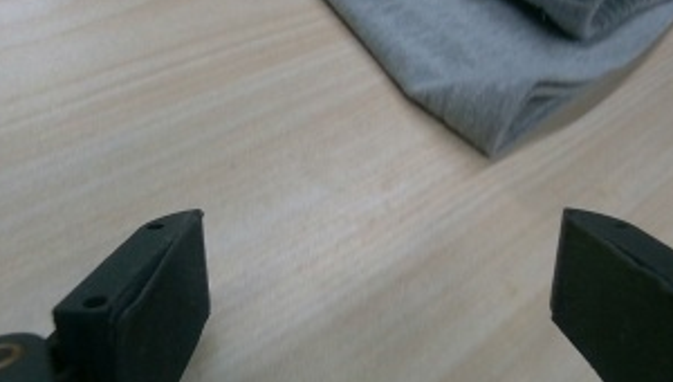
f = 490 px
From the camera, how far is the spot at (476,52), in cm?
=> 17.1
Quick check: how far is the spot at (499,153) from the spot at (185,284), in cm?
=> 11.3
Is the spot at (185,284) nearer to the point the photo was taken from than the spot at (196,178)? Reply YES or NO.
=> YES
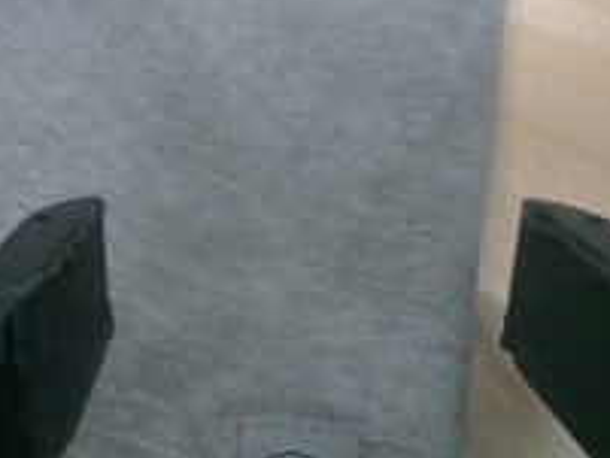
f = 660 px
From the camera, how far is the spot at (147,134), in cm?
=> 13.7
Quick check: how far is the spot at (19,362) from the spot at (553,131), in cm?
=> 11.2
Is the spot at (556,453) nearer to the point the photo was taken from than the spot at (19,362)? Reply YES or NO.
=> NO
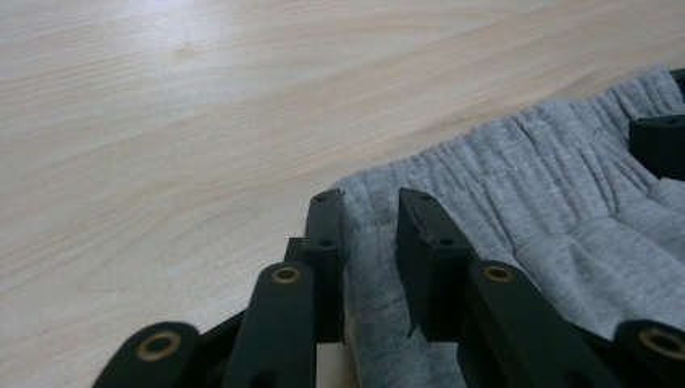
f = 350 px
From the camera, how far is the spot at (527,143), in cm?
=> 14.0
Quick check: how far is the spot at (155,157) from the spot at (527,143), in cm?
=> 14.6
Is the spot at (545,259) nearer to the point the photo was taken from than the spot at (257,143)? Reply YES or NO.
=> YES
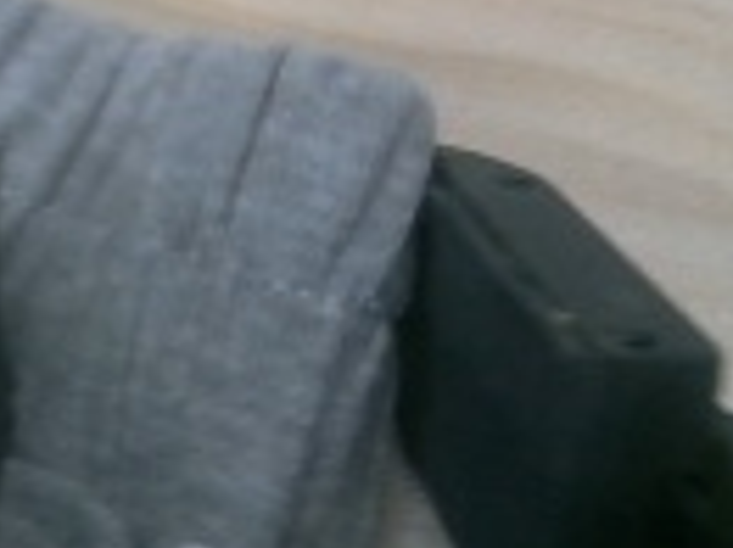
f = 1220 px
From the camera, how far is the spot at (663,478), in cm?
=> 7.7
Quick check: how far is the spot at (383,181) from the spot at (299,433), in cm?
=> 2.0
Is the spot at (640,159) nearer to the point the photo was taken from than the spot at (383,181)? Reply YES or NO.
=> NO
